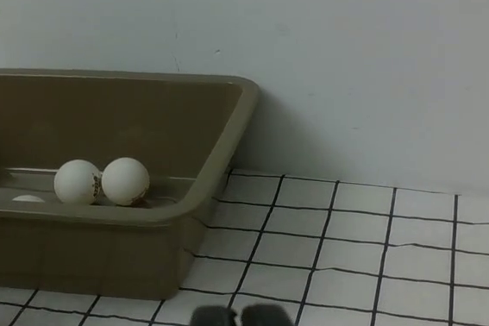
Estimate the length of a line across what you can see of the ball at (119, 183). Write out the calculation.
Actual span ≈ 3.9 cm
Edges: (104, 193), (145, 169)
Apparent span = √((145 - 104)² + (193 - 169)²) = 48 px
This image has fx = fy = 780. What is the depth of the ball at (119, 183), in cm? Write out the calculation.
Distance = focal length · actual span / apparent span = 780 · 3.9 / 48 = 63.4 cm
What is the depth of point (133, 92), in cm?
67.5
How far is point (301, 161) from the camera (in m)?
0.683
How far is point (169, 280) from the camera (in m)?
0.534
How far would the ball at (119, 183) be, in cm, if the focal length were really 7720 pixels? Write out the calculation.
Distance = focal length · actual span / apparent span = 7720 · 3.9 / 48 = 627.2 cm
